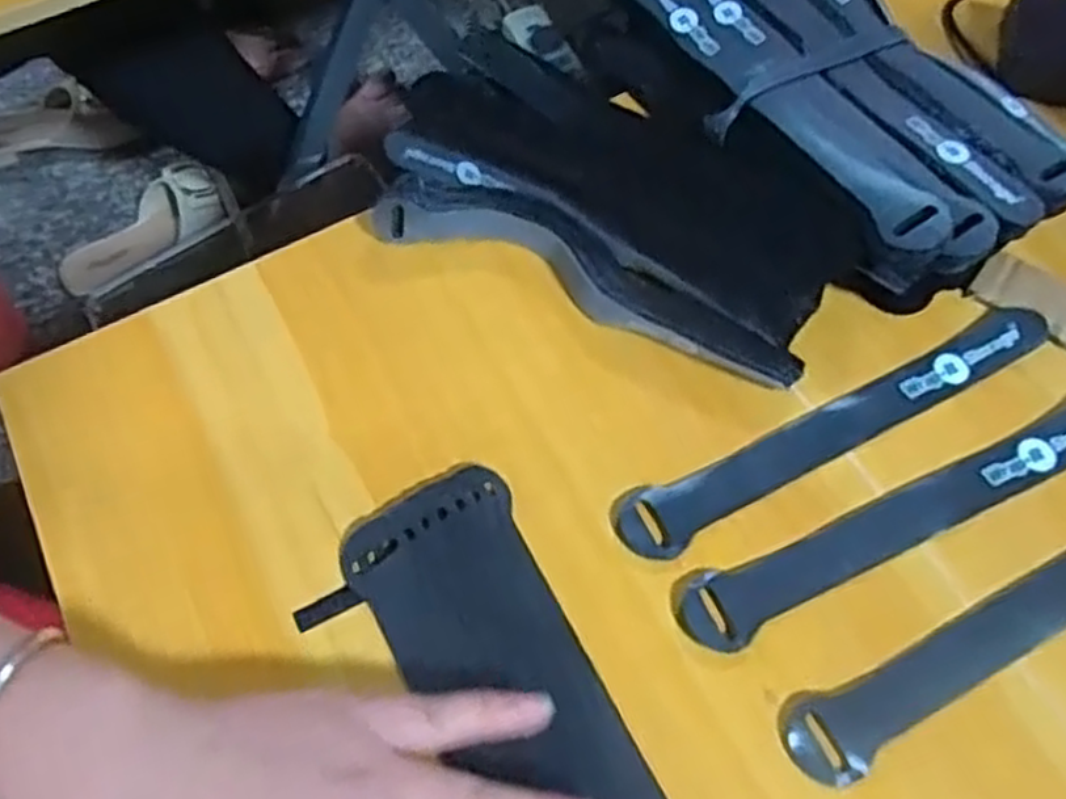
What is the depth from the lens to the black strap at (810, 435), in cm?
37.6
